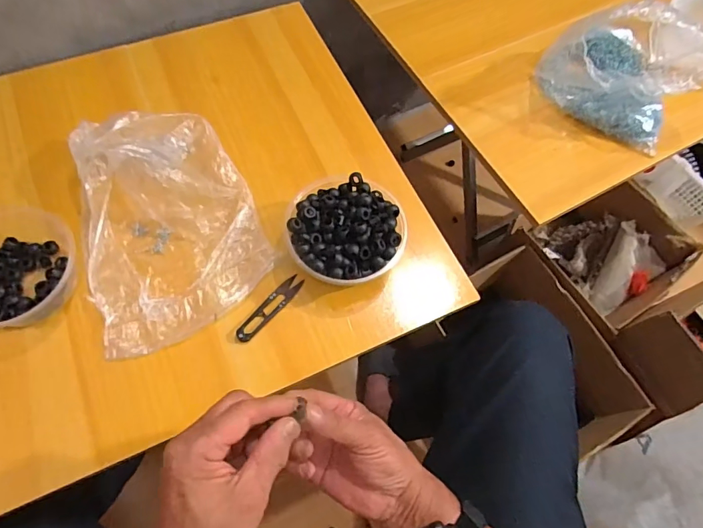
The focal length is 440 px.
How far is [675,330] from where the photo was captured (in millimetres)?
722

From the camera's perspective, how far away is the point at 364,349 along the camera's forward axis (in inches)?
20.57

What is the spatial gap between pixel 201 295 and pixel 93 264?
0.135 metres

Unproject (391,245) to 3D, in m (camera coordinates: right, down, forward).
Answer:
(0.047, -0.021, 0.519)

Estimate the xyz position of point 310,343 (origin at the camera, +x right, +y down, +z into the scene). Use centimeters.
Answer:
(-4.9, 9.3, 51.6)

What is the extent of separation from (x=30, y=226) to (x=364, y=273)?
42.3 centimetres

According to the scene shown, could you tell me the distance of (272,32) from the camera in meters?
0.718

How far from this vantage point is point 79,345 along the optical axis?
0.505 metres

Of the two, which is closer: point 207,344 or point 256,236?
point 207,344

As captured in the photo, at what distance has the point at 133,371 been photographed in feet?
1.631

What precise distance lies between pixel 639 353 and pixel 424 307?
1.669 feet

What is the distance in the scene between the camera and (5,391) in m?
0.477

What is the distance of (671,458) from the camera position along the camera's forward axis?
1.923 feet

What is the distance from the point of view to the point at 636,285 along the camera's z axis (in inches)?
37.64

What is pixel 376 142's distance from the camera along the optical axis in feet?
2.111

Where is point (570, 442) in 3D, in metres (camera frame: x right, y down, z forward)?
(0.243, 0.199, 0.497)

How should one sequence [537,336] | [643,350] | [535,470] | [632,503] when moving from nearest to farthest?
1. [535,470]
2. [537,336]
3. [632,503]
4. [643,350]

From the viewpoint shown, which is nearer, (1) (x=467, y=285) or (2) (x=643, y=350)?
(1) (x=467, y=285)

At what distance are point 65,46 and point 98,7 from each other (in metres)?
0.084

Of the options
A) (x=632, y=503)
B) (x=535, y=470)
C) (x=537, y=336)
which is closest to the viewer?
(x=535, y=470)

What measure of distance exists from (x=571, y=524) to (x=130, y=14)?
93.1 cm

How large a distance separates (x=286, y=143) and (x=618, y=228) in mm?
751
